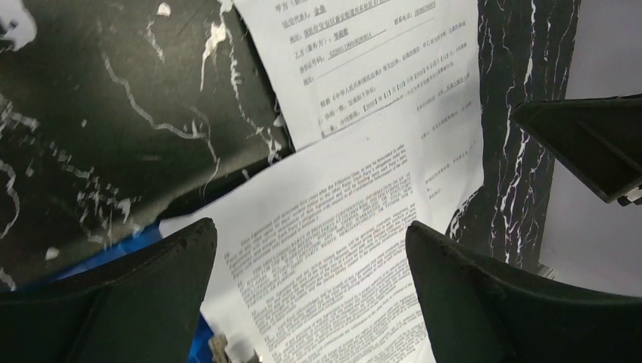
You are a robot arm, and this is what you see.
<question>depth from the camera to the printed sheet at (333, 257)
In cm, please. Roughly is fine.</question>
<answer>approximately 26 cm</answer>
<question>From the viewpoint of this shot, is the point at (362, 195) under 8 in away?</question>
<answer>no</answer>
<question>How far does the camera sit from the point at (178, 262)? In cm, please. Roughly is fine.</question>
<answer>approximately 11 cm</answer>
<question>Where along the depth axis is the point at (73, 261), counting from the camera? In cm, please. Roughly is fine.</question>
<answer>approximately 16 cm</answer>
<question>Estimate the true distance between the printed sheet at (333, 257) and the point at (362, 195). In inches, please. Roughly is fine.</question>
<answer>approximately 2 in</answer>
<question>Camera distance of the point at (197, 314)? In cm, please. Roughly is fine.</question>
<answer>approximately 12 cm</answer>
